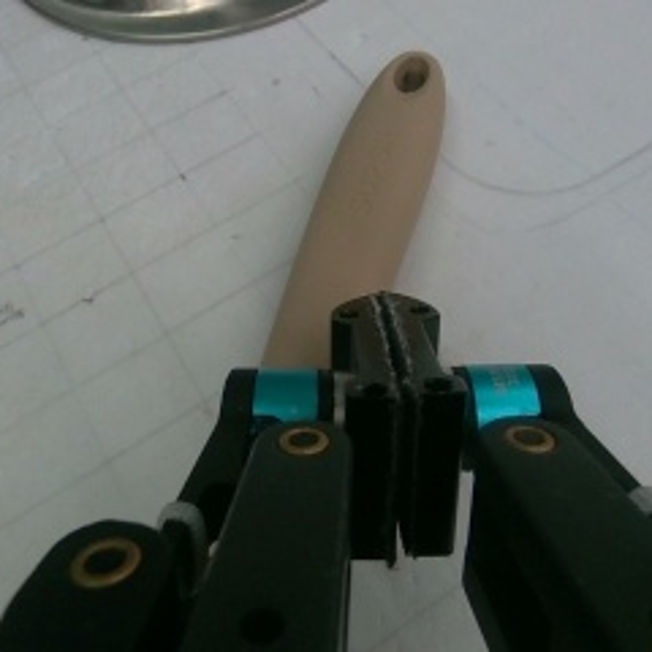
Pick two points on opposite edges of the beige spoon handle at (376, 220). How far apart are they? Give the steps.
Real span ≈ 2.2 cm
Endpoints: (319, 199), (411, 233)
Apparent span = √((411 - 319)² + (233 - 199)²) = 98 px
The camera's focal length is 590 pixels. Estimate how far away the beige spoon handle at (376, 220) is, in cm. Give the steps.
Depth = focal length × real span / apparent span = 590 × 2.2 / 98 = 13.2 cm
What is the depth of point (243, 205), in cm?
14.8
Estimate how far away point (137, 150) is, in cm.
15.9
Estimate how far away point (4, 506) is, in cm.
12.1
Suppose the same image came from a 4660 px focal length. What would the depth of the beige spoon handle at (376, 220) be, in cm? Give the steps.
Depth = focal length × real span / apparent span = 4660 × 2.2 / 98 = 104.6 cm
